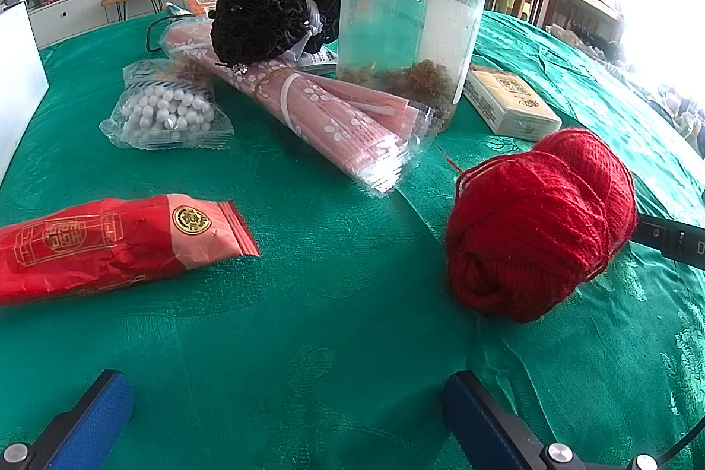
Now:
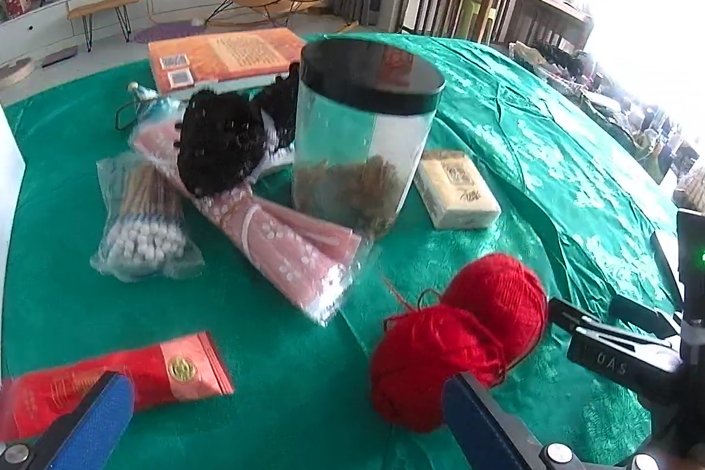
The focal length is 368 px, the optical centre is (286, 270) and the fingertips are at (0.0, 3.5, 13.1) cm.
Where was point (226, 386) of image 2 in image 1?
[250, 248]
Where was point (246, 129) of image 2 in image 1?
out of view
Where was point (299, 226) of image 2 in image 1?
[347, 96]
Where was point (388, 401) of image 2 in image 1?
[475, 264]
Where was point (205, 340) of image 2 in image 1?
[227, 208]
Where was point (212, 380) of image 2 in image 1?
[231, 237]
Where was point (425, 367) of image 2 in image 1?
[524, 205]
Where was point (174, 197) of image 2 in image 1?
[205, 79]
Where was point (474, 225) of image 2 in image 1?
[534, 136]
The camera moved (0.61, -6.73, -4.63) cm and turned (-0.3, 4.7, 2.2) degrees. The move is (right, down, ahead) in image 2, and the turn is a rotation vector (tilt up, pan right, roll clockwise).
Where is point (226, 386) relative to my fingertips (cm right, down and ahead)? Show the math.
In image 1: (250, 248)
Lens distortion: small
Without the rotation = (250, 248) rotated by (0.3, -4.7, -2.2) degrees = (218, 248)
Parallax in y = 248 - 386 = -138 px
Pixels from centre = 248 - 270 = -22 px
Depth = (focal length · move down - pixels from centre · move ahead) / parallax = (368 · (-6.73) - (-22) · (-4.63)) / (-138) = (-2476.64 - 101.86) / (-138) = -2578.5 / (-138) = 18.7 cm
Right of the camera ≈ -3.2 cm
Down from the camera ≈ 6.1 cm
From the fingertips = (right, down, depth) - fingertips = (-3.2, 6.1, 18.7) - (0.0, 3.5, 13.1) = (-3.2, 2.6, 5.6) cm
Between the fingers? no
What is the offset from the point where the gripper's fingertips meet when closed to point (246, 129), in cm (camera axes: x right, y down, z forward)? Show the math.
In image 1: out of view, so can't triangulate
Depth ≈ 20.7 cm
Right of the camera ≈ -2.4 cm
Down from the camera ≈ -8.4 cm
From the fingertips = (right, down, depth) - fingertips = (-2.4, -8.4, 20.7) - (0.0, 3.5, 13.1) = (-2.4, -11.9, 7.6) cm
Between the fingers? no
